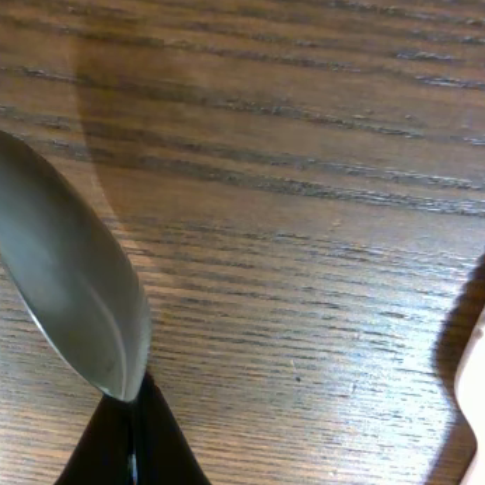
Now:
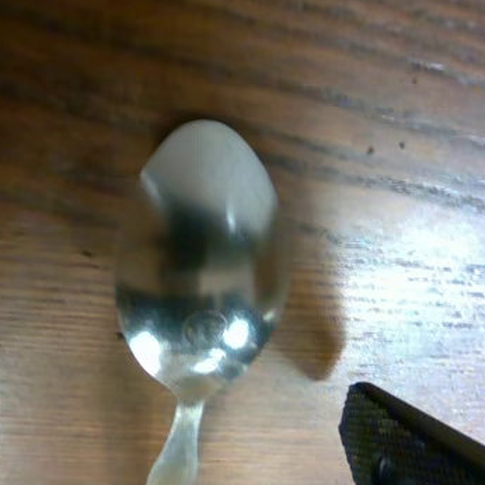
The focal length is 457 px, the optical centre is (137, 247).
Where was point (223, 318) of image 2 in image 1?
out of view
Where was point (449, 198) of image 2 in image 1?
out of view
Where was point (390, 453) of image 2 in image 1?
on the gripper
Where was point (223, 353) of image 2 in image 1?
out of view
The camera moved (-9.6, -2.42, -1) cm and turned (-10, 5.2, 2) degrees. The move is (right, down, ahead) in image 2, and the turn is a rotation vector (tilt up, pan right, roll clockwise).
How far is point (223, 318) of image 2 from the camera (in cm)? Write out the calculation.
Match in image 1: out of view, so can't triangulate
Estimated depth: about 6.8 cm
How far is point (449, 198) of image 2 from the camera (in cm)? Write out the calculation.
Match in image 1: out of view, so can't triangulate
Estimated depth: about 7.6 cm
